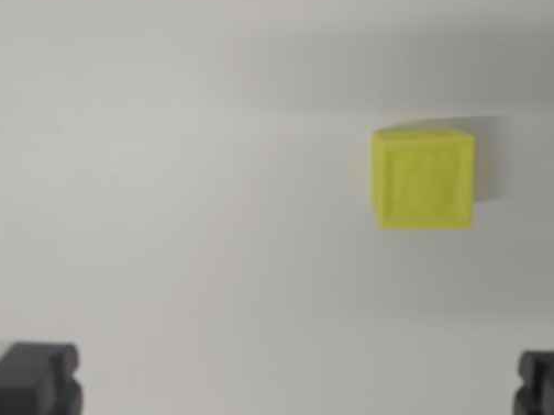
<question>What's the range from the camera to the point at (495, 94)?</question>
<answer>about 0.361 m</answer>
<question>Is it more than 0.3 m from the camera to the point at (419, 284)? Reply YES or NO.</question>
<answer>YES</answer>
<question>Range to the point at (395, 87)?</question>
<answer>about 0.364 m</answer>
<question>Tell me the distance from the camera to the point at (121, 181).</question>
<answer>about 0.390 m</answer>
<question>please estimate depth for the point at (464, 63)</question>
<answer>about 0.357 m</answer>
<question>What is the direct line distance between the point at (208, 108) and the point at (464, 63)?</question>
<answer>about 0.170 m</answer>
<question>What depth does the camera see the point at (208, 108) at?</question>
<answer>about 0.375 m</answer>
